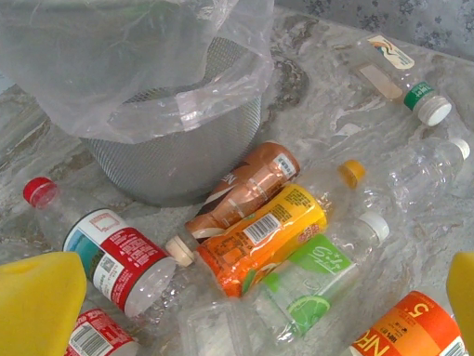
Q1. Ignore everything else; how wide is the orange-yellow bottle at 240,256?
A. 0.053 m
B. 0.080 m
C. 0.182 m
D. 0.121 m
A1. A.

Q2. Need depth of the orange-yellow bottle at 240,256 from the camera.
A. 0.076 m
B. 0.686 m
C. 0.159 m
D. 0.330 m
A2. D.

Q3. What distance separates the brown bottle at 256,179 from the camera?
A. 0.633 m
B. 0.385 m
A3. B.

